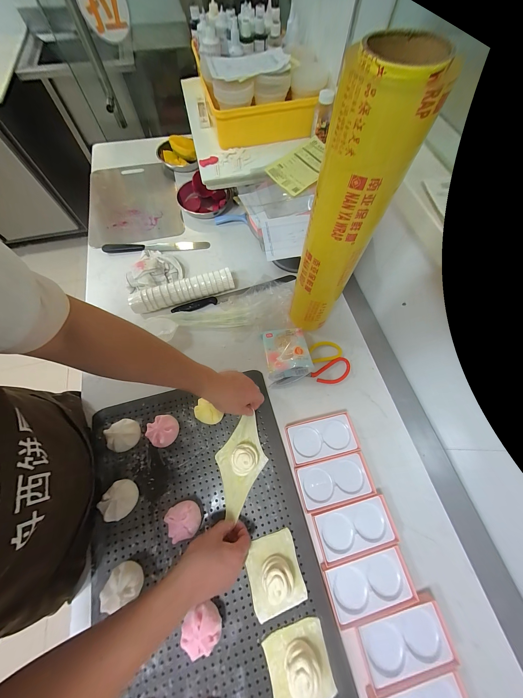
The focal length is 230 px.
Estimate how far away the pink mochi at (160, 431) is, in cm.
49.7
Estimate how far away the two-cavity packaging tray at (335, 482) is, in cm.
47.6
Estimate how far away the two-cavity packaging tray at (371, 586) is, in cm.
41.5
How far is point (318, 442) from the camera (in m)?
0.499
